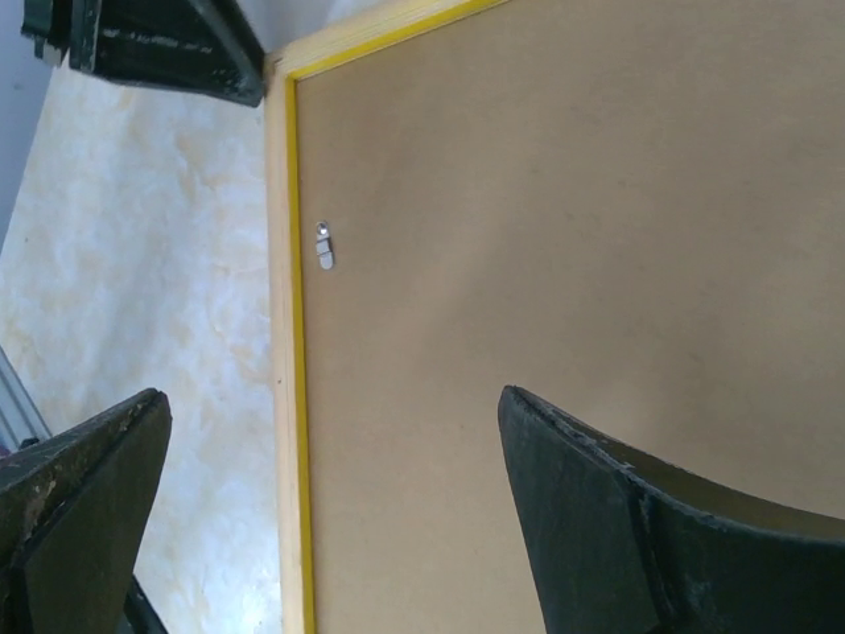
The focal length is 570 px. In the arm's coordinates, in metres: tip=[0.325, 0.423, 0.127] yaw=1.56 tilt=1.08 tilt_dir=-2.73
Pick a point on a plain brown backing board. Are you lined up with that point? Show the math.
Plain brown backing board: at (602, 172)
Going straight down, the gripper lands at: (491, 385)
Offset right in the picture ≈ 0.046 m
Offset up in the picture ≈ 0.080 m
Picture right, in the arm's axes = (cos(yaw), sin(yaw)) = (cos(1.56), sin(1.56)) = (0.011, 1.000)
Picture up, in the arm's axes = (-sin(yaw), cos(yaw)) = (-1.000, 0.011)
Move = offset right · picture right + offset up · picture up = 0.046 · (0.011, 1.000) + 0.080 · (-1.000, 0.011) = (-0.079, 0.047) m
Goal = tip + move = (0.325, 0.423) + (-0.079, 0.047) = (0.246, 0.470) m
Distance to move = √((-0.079)² + 0.047²) = 0.092 m
Lined up (within 0.02 m)? 0.092 ≥ 0.02, so no
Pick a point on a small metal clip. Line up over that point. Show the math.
Small metal clip: at (322, 225)
Going straight down, the gripper lands at: (491, 385)
Offset right in the picture ≈ -0.088 m
Offset up in the picture ≈ 0.077 m
Picture right, in the arm's axes = (cos(yaw), sin(yaw)) = (cos(1.56), sin(1.56)) = (0.011, 1.000)
Picture up, in the arm's axes = (-sin(yaw), cos(yaw)) = (-1.000, 0.011)
Move = offset right · picture right + offset up · picture up = -0.088 · (0.011, 1.000) + 0.077 · (-1.000, 0.011) = (-0.078, -0.087) m
Goal = tip + move = (0.325, 0.423) + (-0.078, -0.087) = (0.247, 0.336) m
Distance to move = √((-0.078)² + (-0.087)²) = 0.117 m
Lined up before the move (within 0.02 m)? 0.117 ≥ 0.02, so no
